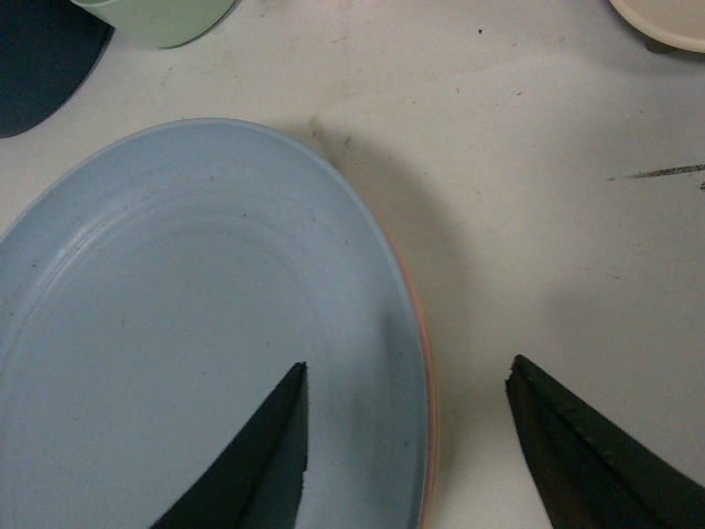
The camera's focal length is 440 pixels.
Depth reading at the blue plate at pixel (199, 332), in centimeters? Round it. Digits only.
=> 19
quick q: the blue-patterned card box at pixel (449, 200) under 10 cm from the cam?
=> blue-patterned card box not found
